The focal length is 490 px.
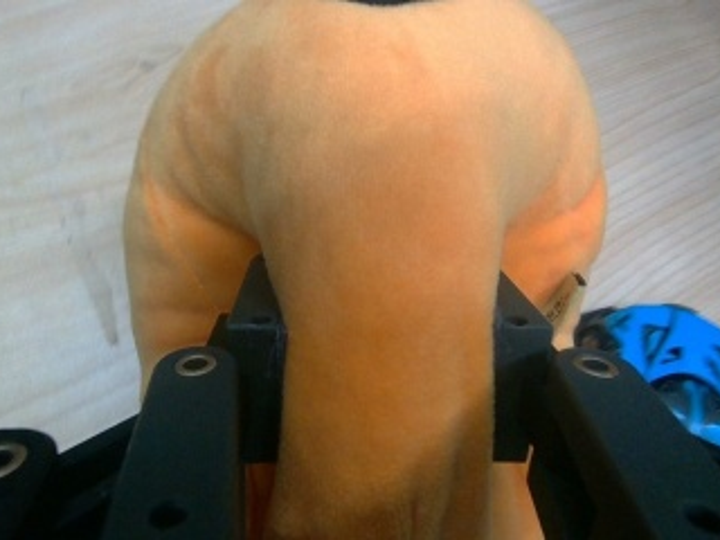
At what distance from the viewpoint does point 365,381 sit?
0.246ft

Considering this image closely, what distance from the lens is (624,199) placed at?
238mm

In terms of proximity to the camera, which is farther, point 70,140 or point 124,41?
point 124,41

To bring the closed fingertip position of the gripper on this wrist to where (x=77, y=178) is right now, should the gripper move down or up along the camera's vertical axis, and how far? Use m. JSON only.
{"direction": "up", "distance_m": 0.051}

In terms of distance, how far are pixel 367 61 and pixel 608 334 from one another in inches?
5.90

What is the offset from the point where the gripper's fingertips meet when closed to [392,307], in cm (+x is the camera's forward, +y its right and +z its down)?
(-3.9, 0.4, -0.2)

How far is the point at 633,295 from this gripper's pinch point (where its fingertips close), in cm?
15.5

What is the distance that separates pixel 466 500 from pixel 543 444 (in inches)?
0.59

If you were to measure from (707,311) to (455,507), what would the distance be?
192 millimetres

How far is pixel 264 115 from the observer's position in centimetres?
8.1

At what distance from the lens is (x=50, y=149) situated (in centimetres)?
22.8

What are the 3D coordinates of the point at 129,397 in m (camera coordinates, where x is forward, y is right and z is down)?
(0.183, -0.090, 0.049)

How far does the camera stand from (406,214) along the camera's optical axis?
0.076 meters

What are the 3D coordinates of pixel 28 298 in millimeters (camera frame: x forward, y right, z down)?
(196, -141, 12)

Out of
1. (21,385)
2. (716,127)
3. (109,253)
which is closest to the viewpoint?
(21,385)

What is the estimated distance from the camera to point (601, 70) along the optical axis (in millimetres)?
272

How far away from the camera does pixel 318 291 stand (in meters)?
0.078

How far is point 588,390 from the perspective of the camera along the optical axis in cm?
7.0

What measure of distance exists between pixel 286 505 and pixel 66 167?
8.44 inches

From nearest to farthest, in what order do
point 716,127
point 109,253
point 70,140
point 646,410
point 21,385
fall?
point 646,410 → point 21,385 → point 109,253 → point 70,140 → point 716,127

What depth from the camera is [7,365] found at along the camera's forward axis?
18.4 centimetres

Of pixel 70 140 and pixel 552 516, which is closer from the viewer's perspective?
pixel 552 516

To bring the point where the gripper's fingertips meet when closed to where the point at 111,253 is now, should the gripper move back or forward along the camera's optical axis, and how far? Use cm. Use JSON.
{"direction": "forward", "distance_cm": 9.4}

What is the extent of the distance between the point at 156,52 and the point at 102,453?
253mm

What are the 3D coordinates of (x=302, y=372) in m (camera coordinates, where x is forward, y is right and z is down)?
(0.078, -0.009, 0.016)

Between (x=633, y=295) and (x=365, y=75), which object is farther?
(x=633, y=295)

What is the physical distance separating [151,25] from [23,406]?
0.211 metres
